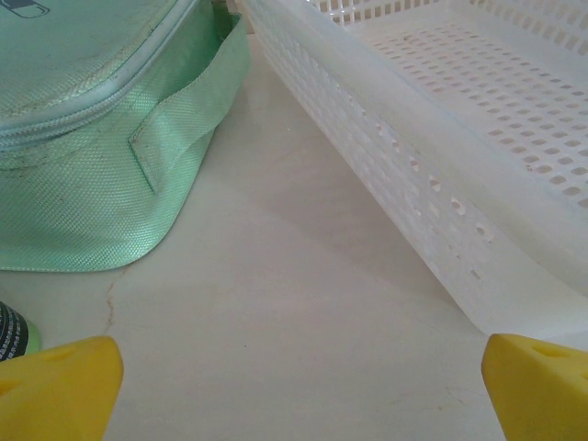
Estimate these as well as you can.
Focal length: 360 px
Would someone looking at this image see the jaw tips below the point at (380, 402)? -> Nope
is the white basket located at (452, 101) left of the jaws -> Nope
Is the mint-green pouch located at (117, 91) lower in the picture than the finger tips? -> Nope
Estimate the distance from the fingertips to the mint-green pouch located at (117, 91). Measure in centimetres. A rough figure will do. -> 12 cm
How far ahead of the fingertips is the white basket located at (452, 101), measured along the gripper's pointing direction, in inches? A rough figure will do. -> 7 in
